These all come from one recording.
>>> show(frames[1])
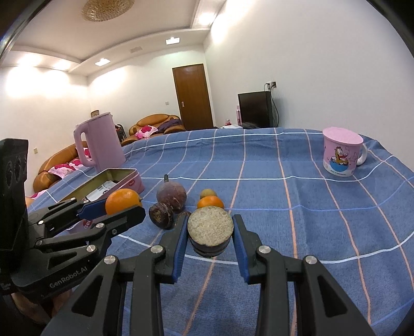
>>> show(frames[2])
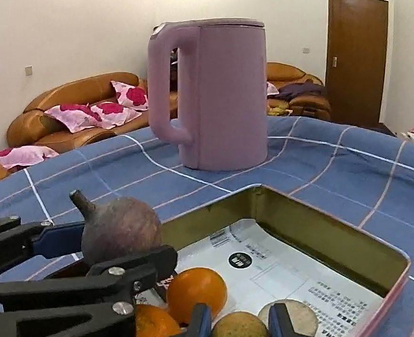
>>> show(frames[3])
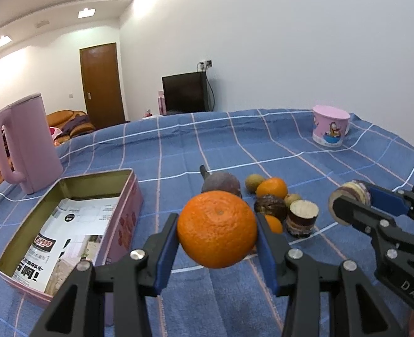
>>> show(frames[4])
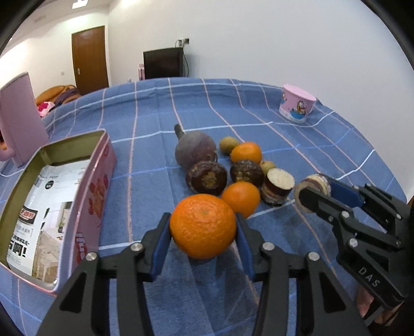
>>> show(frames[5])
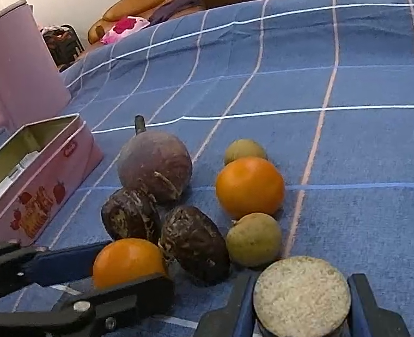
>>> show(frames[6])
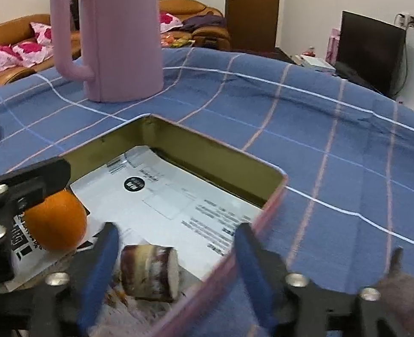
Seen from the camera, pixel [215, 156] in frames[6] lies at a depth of 22.1 cm.
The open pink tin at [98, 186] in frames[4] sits 14.1 cm from the camera.
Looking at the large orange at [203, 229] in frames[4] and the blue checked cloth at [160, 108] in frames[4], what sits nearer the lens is the large orange.
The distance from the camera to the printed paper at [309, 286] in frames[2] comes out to 19.1 cm.
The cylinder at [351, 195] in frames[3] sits 11.3 cm from the camera.
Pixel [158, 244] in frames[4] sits 8.1 cm from the camera.
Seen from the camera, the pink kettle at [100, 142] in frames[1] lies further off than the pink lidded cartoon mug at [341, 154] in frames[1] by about 23.5 cm.
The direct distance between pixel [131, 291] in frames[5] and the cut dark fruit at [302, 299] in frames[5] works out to 7.7 cm.
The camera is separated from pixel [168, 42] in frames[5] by 45.8 cm.
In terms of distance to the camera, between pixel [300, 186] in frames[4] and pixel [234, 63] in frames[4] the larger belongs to pixel [234, 63] in frames[4].
